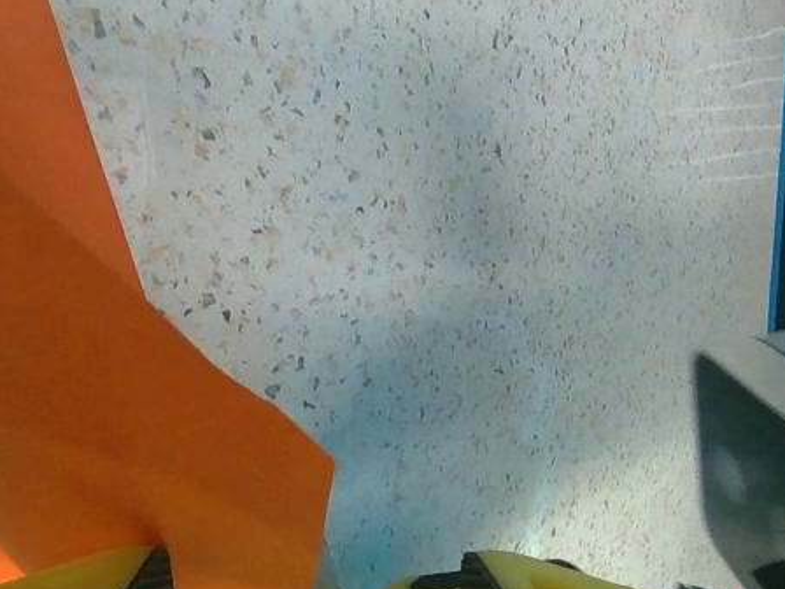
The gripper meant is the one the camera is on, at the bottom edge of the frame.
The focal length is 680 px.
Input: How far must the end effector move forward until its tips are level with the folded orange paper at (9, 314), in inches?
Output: It's 0.8 inches.
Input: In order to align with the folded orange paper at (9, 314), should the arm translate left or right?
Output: Left!
